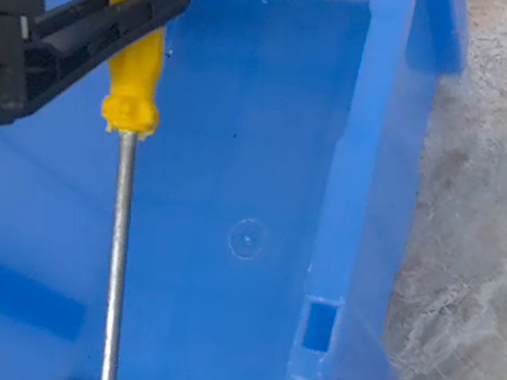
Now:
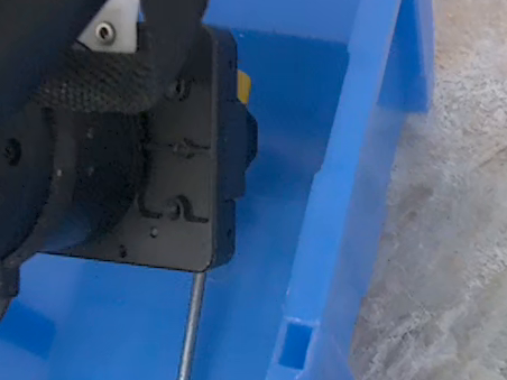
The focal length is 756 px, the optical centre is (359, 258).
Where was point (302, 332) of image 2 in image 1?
[326, 311]
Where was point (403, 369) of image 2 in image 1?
[440, 345]
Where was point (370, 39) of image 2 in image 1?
out of view
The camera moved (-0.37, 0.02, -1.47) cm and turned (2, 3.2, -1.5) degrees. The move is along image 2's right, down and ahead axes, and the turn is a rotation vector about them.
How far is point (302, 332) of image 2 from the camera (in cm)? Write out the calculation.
Match in image 1: (326, 311)
Lens distortion: small
Corrected for the turn = (326, 311) rotated by (-2, -3.2, 1.5) degrees = (282, 336)
Disparity in x = 282 - 302 = -20 px
Pixels from centre = 282 - 359 = -77 px
Depth = (focal length * move right - pixels from centre * move ahead) / disparity = (756 * (-0.37) - (-77) * (-1.47)) / (-20) = (-279.72 - 113.19) / (-20) = -392.91 / (-20) = 19.6 cm
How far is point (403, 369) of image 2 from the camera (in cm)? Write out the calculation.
Match in image 1: (440, 345)
Lens distortion: small, but non-square pixels can throw off triangulation
Depth by eye ≈ 30.5 cm
